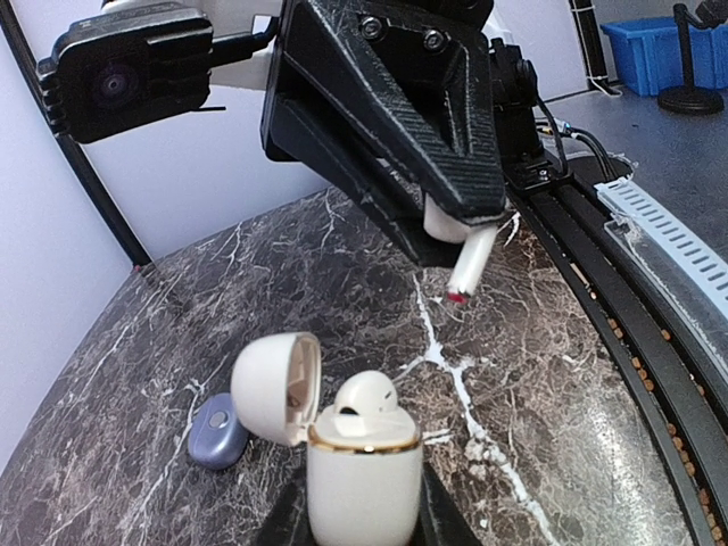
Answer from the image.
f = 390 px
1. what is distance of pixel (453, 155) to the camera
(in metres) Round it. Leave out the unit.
0.09
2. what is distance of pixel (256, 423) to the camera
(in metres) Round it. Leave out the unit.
0.06
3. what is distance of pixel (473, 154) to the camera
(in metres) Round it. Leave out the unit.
0.09
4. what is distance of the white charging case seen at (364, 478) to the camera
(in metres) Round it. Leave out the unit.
0.06
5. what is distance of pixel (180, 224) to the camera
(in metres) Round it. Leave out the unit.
0.78
